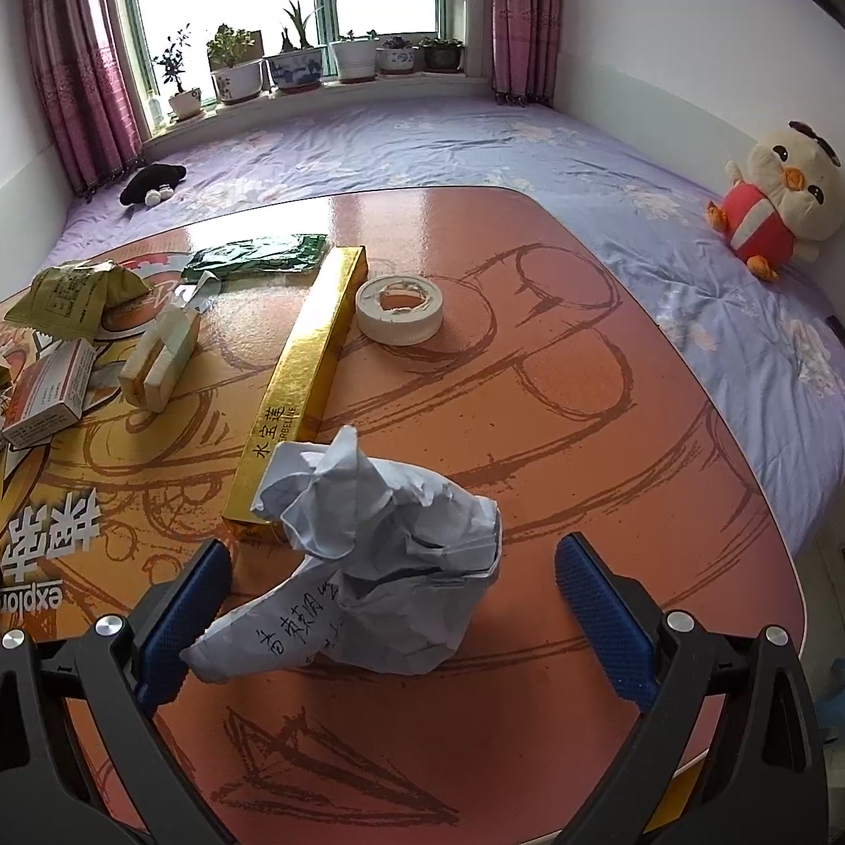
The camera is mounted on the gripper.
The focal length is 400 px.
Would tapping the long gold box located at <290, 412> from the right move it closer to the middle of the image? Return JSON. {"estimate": "no"}
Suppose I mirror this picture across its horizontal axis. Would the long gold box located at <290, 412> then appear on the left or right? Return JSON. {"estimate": "left"}
